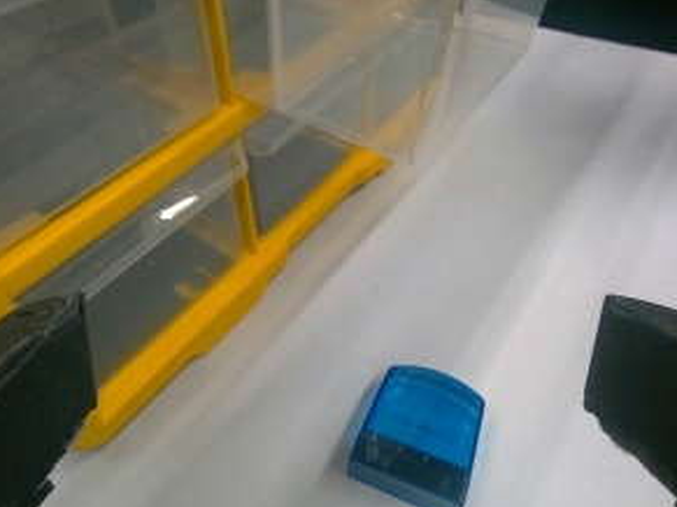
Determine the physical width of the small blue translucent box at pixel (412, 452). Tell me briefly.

About 4.8 cm.

